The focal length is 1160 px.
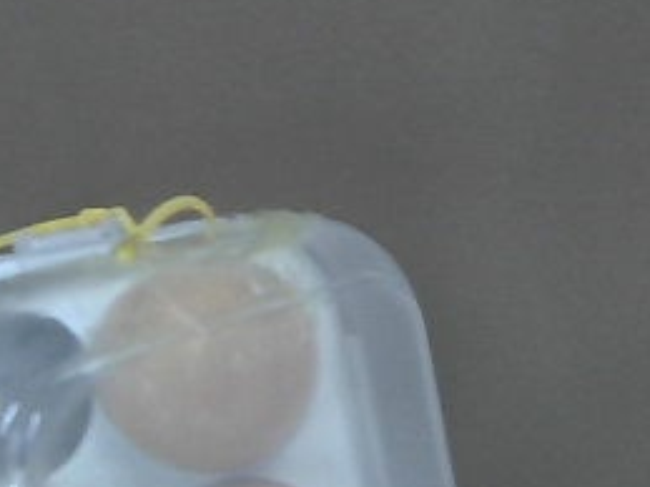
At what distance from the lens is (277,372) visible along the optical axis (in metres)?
0.23

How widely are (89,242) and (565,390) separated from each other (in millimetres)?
111

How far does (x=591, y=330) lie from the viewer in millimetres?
264

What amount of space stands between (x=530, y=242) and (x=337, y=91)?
0.177 ft

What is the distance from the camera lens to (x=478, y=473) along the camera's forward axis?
26.9cm

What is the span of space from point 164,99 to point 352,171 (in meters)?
0.05

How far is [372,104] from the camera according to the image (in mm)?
260

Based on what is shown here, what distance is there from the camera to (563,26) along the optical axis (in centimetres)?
25.7

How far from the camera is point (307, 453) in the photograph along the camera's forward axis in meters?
0.23

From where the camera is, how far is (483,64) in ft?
0.85

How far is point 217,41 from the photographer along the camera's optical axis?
10.24 inches

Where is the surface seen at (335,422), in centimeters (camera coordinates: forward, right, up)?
(23.3, 0.2, -3.5)

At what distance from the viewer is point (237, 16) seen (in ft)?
0.85

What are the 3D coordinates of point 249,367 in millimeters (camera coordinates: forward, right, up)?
(224, -15, -24)

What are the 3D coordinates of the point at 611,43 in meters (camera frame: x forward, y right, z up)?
(0.257, 0.062, 0.044)
